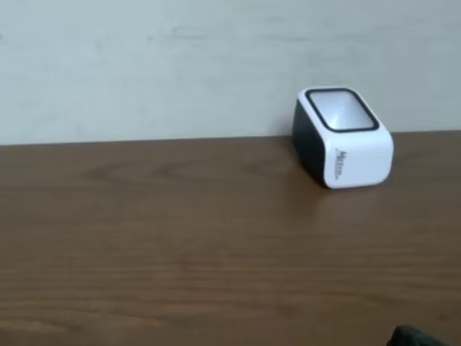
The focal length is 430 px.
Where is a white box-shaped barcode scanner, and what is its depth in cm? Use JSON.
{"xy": [341, 136], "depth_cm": 46.8}
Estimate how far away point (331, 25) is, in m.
0.559
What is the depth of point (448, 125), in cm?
65.6
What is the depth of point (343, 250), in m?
0.401
